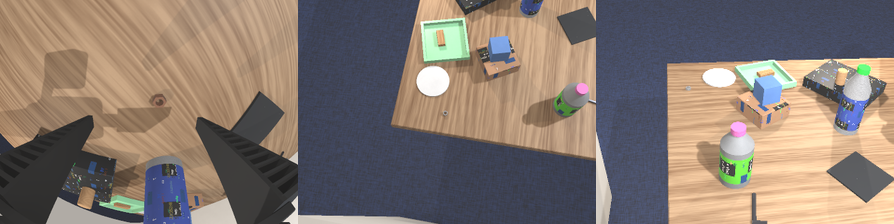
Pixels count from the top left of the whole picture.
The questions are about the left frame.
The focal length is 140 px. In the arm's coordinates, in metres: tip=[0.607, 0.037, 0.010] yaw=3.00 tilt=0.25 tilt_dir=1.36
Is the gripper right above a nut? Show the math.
Nut: at (159, 103)
Spot straight below the gripper: (146, 99)
Offset right in the image ≈ 0.015 m
Offset up in the image ≈ -0.003 m
Image right, in the arm's axes = (cos(yaw), sin(yaw)) = (cos(3.00), sin(3.00)) = (-0.990, 0.141)
Image up, in the arm's axes = (-sin(yaw), cos(yaw)) = (-0.141, -0.990)
Move = offset right × image right + offset up × image up = 0.015 × (-0.990, 0.141) + (-0.003) × (-0.141, -0.990) = (-0.014, 0.005) m
New position = tip + move = (0.607, 0.037) + (-0.014, 0.005) = (0.593, 0.042) m
Length of the move = √((-0.014)² + 0.005²) = 0.015 m
Lined up (within 0.02 m)? 0.015 < 0.02, so yes
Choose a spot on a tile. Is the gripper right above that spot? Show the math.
Tile: at (258, 119)
Spot straight below the gripper: (146, 99)
Offset right in the image ≈ 0.174 m
Offset up in the image ≈ -0.031 m
Image right, in the arm's axes = (cos(yaw), sin(yaw)) = (cos(3.00), sin(3.00)) = (-0.990, 0.141)
Image up, in the arm's axes = (-sin(yaw), cos(yaw)) = (-0.141, -0.990)
Move = offset right × image right + offset up × image up = 0.174 × (-0.990, 0.141) + (-0.031) × (-0.141, -0.990) = (-0.168, 0.055) m
New position = tip + move = (0.607, 0.037) + (-0.168, 0.055) = (0.439, 0.092) m
Length of the move = √((-0.168)² + 0.055²) = 0.177 m
Lined up (within 0.02 m)? 0.177 ≥ 0.02, so no
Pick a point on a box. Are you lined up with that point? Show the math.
Box: at (91, 175)
Spot straight below the gripper: (146, 99)
Offset right in the image ≈ -0.083 m
Offset up in the image ≈ -0.125 m
Image right, in the arm's axes = (cos(yaw), sin(yaw)) = (cos(3.00), sin(3.00)) = (-0.990, 0.141)
Image up, in the arm's axes = (-sin(yaw), cos(yaw)) = (-0.141, -0.990)
Move = offset right × image right + offset up × image up = -0.083 × (-0.990, 0.141) + (-0.125) × (-0.141, -0.990) = (0.100, 0.112) m
New position = tip + move = (0.607, 0.037) + (0.100, 0.112) = (0.707, 0.149) m
Length of the move = √(0.100² + 0.112²) = 0.150 m
Lined up (within 0.02 m)? 0.150 ≥ 0.02, so no
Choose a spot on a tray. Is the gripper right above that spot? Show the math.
Tray: at (124, 200)
Spot straight below the gripper: (146, 99)
Offset right in the image ≈ -0.052 m
Offset up in the image ≈ -0.334 m
Image right, in the arm's axes = (cos(yaw), sin(yaw)) = (cos(3.00), sin(3.00)) = (-0.990, 0.141)
Image up, in the arm's axes = (-sin(yaw), cos(yaw)) = (-0.141, -0.990)
Move = offset right × image right + offset up × image up = -0.052 × (-0.990, 0.141) + (-0.334) × (-0.141, -0.990) = (0.099, 0.323) m
New position = tip + move = (0.607, 0.037) + (0.099, 0.323) = (0.706, 0.360) m
Length of the move = √(0.099² + 0.323²) = 0.338 m
Lined up (within 0.02 m)? 0.338 ≥ 0.02, so no
